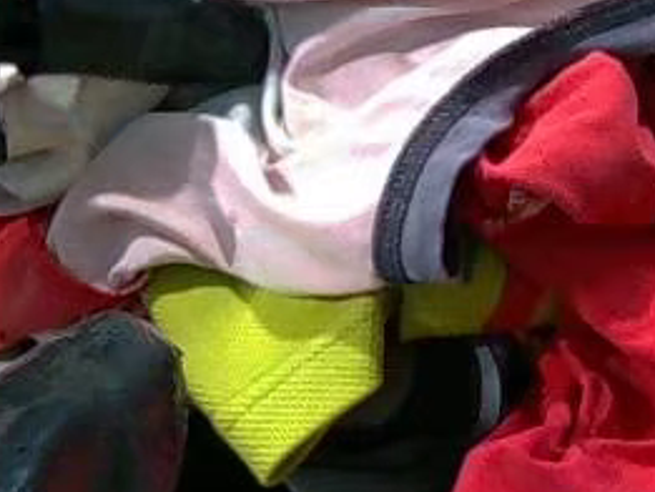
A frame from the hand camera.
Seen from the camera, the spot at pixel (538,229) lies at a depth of 277 mm.
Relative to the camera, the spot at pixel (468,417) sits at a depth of 286 mm.
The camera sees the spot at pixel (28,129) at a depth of 303 mm.
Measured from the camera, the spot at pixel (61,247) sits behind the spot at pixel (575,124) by 46 mm.
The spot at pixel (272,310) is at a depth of 280 mm.
